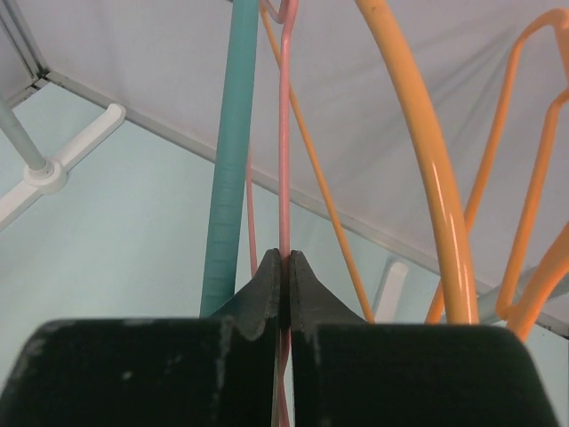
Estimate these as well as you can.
Prompt: Which object, the surface at [492, 158] or the surface at [407, 275], has more distance to the camera? Reply in plain English.
Response: The surface at [407, 275], by depth.

Prompt: Tell me the distance from the viewpoint to the surface at [452, 350]. Reply in plain English.
Response: Close to 3.2 cm.

Prompt: How far does the surface at [79, 30] lie from the point of view of this shot? Reply in plain English.
Response: Roughly 58.8 cm.

